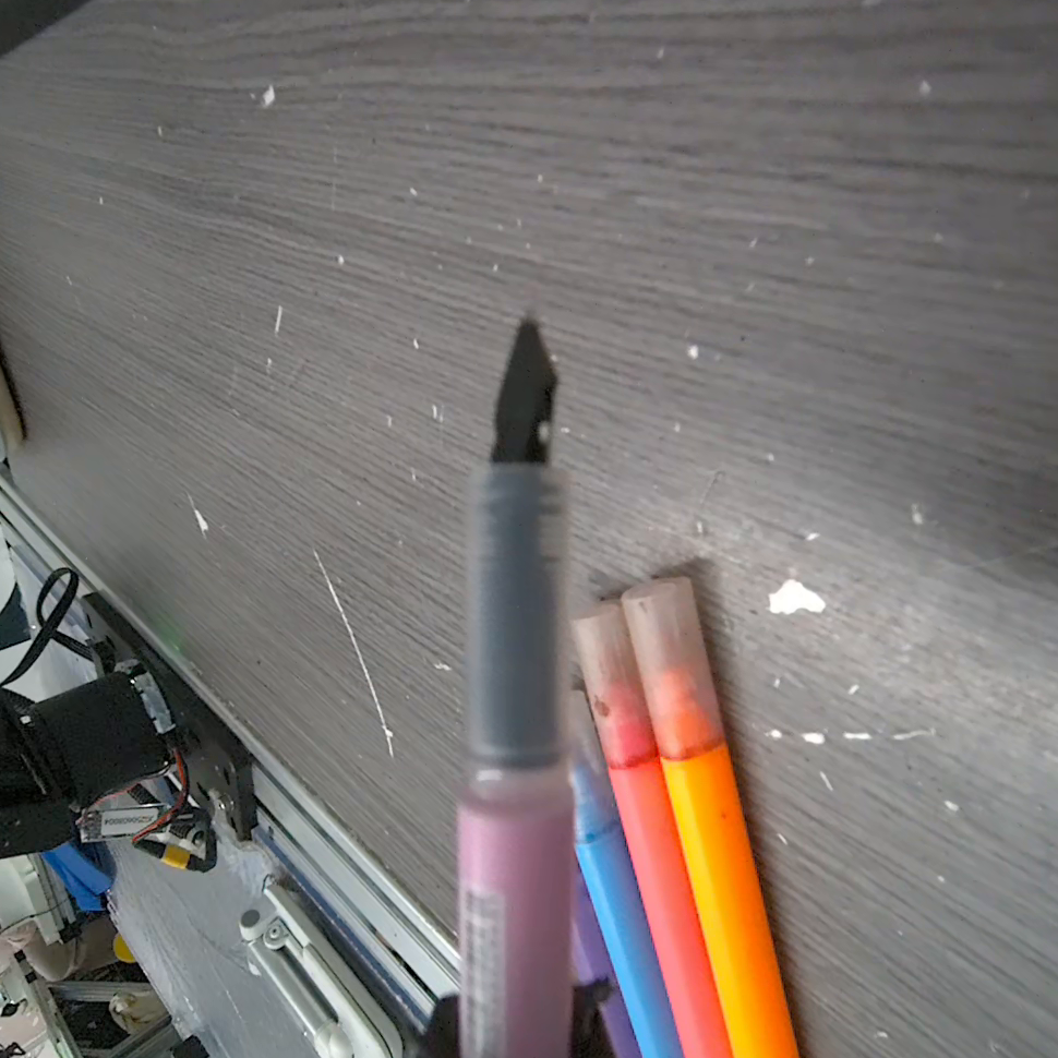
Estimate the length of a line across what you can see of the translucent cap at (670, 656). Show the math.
Actual size: about 3.7 cm
Edge pixels: (652, 580), (695, 754)
Apparent size = sqrt((695 - 652)^2 + (754 - 580)^2) = 179 px
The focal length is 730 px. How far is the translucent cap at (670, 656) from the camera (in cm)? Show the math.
Depth = focal length * actual size / apparent size = 730 * 3.7 / 179 = 15.1 cm
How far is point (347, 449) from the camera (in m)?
0.236
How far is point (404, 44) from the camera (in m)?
0.168
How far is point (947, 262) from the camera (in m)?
0.111
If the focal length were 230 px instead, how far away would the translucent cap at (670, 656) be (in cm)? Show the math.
Depth = focal length * actual size / apparent size = 230 * 3.7 / 179 = 4.8 cm
